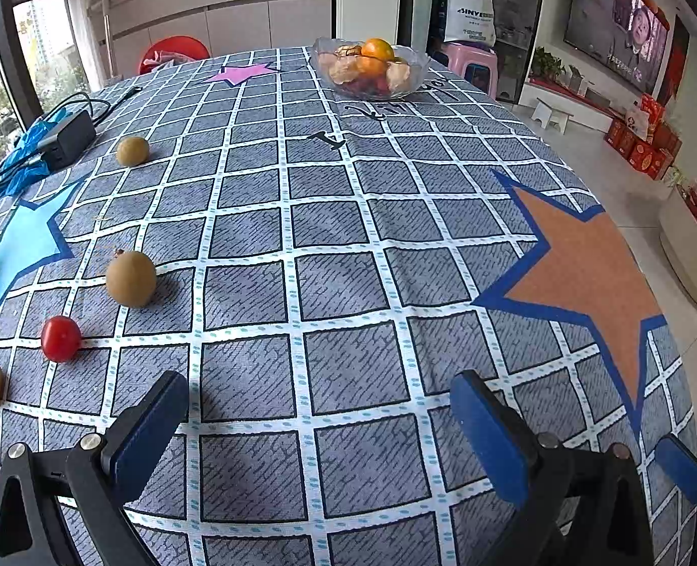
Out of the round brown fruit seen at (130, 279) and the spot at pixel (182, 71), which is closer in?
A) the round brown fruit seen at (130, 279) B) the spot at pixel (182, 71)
A) the round brown fruit seen at (130, 279)
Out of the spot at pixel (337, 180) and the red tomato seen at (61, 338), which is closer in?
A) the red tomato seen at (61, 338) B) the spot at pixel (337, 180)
A) the red tomato seen at (61, 338)
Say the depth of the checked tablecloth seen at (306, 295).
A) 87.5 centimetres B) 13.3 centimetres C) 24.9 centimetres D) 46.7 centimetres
B) 13.3 centimetres
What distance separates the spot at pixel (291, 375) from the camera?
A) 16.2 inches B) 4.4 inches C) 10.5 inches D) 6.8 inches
B) 4.4 inches
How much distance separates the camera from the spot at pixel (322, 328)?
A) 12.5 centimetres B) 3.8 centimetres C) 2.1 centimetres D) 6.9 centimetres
A) 12.5 centimetres
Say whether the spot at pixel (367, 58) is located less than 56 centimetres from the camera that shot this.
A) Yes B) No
A) Yes
